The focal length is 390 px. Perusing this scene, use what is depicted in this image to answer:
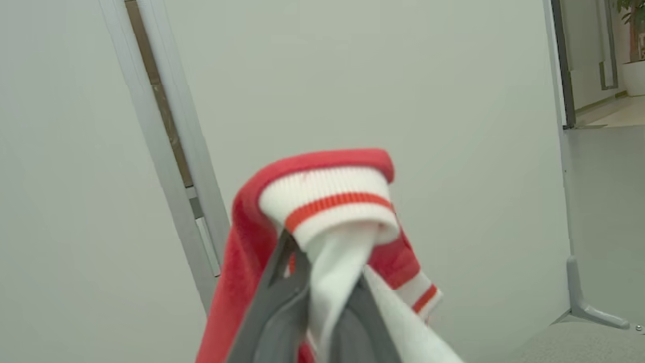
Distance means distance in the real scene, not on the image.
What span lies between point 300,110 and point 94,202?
1.207ft

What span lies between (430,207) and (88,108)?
67.8cm

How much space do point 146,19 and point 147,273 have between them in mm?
383

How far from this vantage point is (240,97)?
2.142ft

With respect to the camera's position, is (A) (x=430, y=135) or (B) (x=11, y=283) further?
(A) (x=430, y=135)

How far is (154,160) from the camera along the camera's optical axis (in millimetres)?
587

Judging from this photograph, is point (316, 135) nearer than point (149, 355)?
No

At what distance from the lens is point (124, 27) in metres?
0.566

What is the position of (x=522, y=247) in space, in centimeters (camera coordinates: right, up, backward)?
(52.5, -17.3, -104.3)

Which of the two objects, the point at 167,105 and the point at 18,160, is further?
the point at 167,105

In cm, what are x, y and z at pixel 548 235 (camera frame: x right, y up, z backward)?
(62.2, -15.1, -109.7)

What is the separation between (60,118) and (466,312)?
919mm

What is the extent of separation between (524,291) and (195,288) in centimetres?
87.3

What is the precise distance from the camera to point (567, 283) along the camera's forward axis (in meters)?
1.153

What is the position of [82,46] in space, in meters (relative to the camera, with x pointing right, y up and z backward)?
(-0.339, 0.191, -0.539)

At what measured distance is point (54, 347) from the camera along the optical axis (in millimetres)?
509

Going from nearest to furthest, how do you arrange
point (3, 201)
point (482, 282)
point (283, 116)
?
1. point (3, 201)
2. point (283, 116)
3. point (482, 282)

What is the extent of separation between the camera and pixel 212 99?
630 mm

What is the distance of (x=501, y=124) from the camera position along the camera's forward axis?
978 millimetres

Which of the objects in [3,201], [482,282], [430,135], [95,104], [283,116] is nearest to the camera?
[3,201]

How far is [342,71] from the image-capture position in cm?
74.9

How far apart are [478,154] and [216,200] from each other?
0.627 m

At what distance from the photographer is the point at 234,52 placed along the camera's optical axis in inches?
25.44
